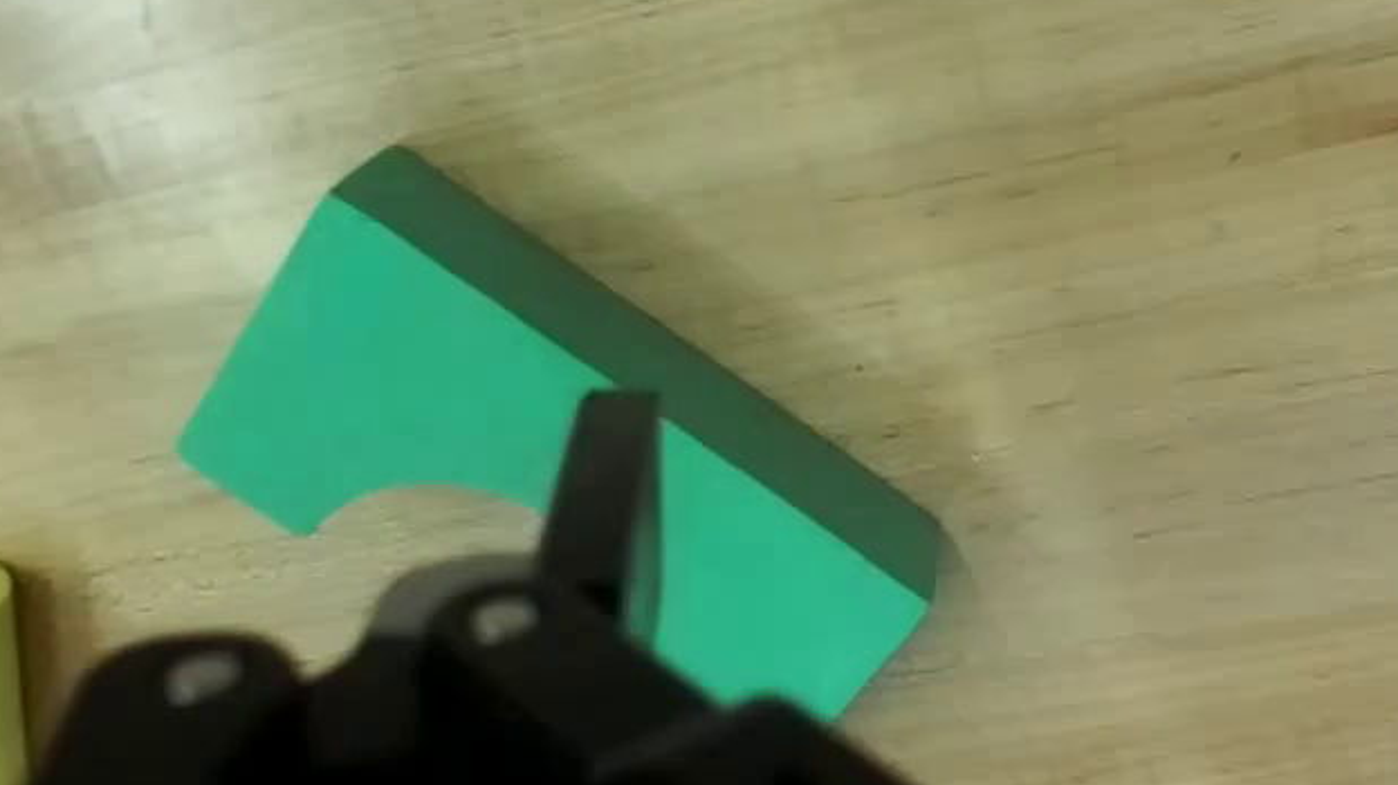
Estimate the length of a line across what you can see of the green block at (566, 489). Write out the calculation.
Actual size ~ 15.1 cm
Opposite edges: (269, 288), (864, 690)
Size in pixels = sqrt((864 - 269)**2 + (690 - 288)**2) = 718 px
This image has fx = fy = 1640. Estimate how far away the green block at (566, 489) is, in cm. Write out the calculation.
Distance = focal length * actual size / size in pixels = 1640 * 15.1 / 718 = 34.5 cm
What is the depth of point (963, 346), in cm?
36.7
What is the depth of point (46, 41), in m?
0.373
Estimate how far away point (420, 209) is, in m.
0.351
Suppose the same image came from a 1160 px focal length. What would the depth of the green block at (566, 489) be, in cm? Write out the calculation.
Distance = focal length * actual size / size in pixels = 1160 * 15.1 / 718 = 24.4 cm
